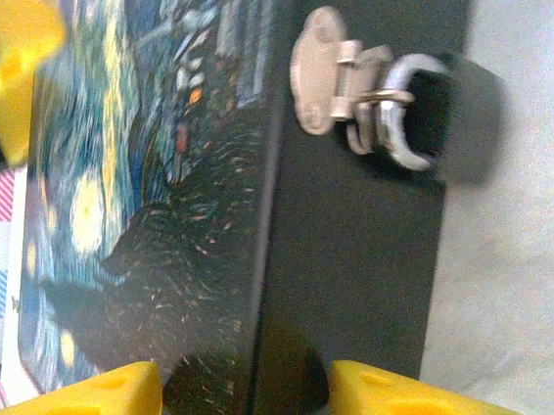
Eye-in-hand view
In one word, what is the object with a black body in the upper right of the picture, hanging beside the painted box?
Padlock
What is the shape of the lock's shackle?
The shackle is curved in the shape of a U.
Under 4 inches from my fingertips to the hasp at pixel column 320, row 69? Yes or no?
yes
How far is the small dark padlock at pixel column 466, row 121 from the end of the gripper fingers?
3.4 inches
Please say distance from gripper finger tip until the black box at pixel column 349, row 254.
1.6 inches
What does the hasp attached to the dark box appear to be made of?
The hasp appears to be made of metal.
